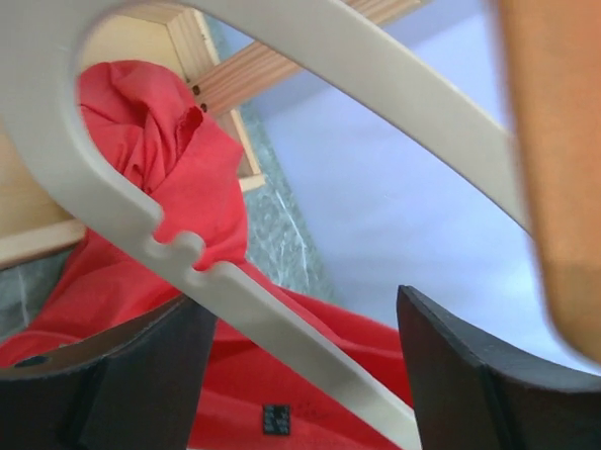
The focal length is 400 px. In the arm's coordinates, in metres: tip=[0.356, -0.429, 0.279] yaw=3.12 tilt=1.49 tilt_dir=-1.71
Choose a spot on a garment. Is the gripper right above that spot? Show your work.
Garment: pixel (145, 121)
Where the gripper would land: (7, 371)
Error right in the picture ≈ -0.004 m
Error up in the picture ≈ 0.194 m
Picture right, in the arm's axes = (cos(yaw), sin(yaw)) = (cos(3.12), sin(3.12)) = (-1.000, 0.022)
Picture up, in the arm's axes = (-sin(yaw), cos(yaw)) = (-0.022, -1.000)
Move = error right · picture right + error up · picture up = -0.004 · (-1.000, 0.022) + 0.194 · (-0.022, -1.000) = (0.000, -0.194) m
Target = tip + move = (0.356, -0.429) + (0.000, -0.194) = (0.356, -0.623) m
Distance to move = √(0.000² + (-0.194)²) = 0.194 m
Lined up (within 0.02 m)? 0.194 ≥ 0.02, so no
